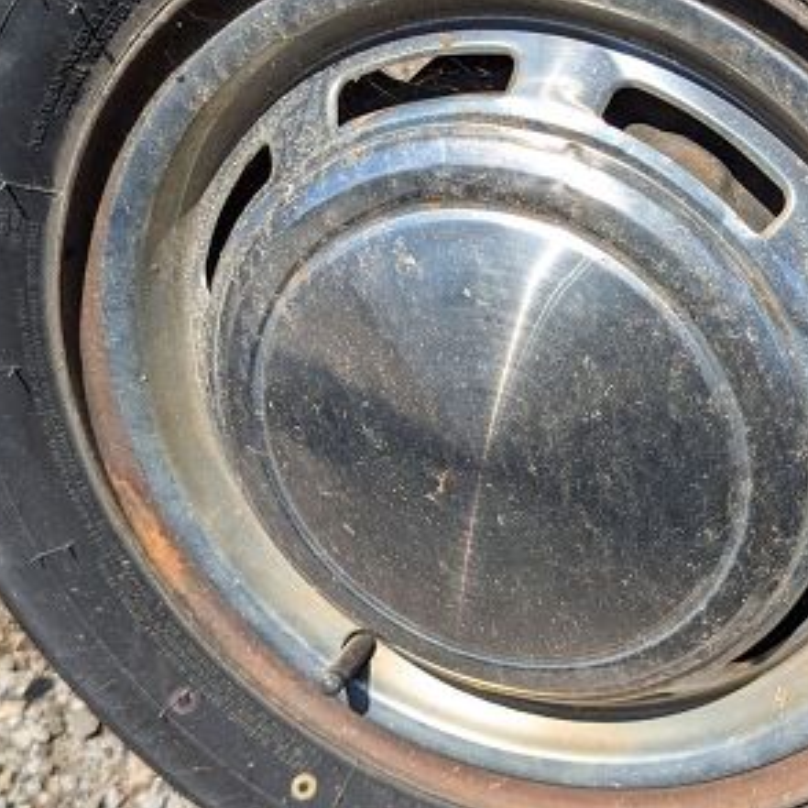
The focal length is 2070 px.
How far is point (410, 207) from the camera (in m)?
0.667
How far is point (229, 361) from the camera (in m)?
0.716
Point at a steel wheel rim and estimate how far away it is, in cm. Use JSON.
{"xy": [416, 677], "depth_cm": 79.1}
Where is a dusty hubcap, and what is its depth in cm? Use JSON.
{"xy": [537, 380], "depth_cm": 66.1}
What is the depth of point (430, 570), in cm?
71.9
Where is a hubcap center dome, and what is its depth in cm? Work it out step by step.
Position in the image: (501, 441)
Edges: (292, 276), (704, 600)
Size in the image = √((704 - 292)² + (600 - 276)²) = 524 px
Actual size ≈ 17.2 cm
Distance = focal length × actual size / size in the image = 2070 × 17.2 / 524 = 67.9 cm
